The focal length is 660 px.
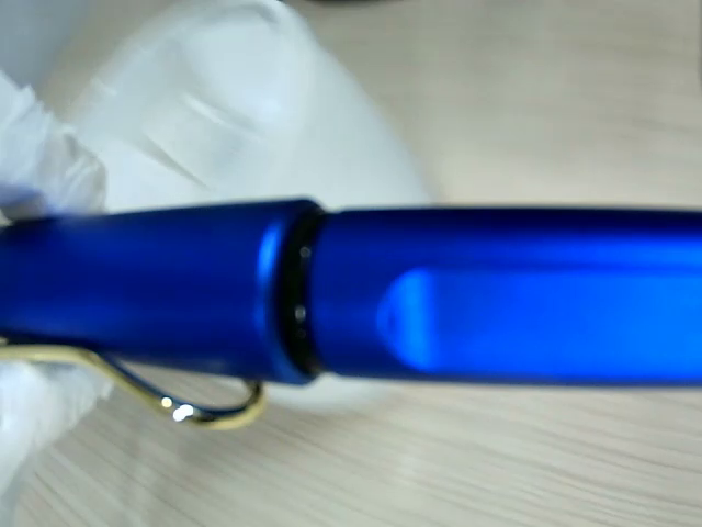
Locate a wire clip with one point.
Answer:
(181,412)

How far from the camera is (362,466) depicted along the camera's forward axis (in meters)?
0.17

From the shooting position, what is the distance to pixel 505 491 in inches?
5.95

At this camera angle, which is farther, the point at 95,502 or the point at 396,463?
the point at 95,502

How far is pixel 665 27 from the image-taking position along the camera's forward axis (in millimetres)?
184

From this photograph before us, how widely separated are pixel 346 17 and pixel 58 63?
29.7 centimetres

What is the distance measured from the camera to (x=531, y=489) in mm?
148

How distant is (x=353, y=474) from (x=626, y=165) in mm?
117

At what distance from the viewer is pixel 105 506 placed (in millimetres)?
212

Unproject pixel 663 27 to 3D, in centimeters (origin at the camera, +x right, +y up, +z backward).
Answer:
(9.5, 8.4, -18.4)

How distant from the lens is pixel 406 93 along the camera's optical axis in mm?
221

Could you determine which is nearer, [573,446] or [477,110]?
[573,446]

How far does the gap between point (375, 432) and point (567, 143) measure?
10.1 cm

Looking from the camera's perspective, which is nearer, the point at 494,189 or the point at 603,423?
the point at 603,423

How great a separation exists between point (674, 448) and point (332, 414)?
3.83 inches

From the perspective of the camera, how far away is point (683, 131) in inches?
6.63

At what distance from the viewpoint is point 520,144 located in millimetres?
194

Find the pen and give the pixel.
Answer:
(362, 290)

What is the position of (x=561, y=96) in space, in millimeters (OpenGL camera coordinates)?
(57, 58, -194)
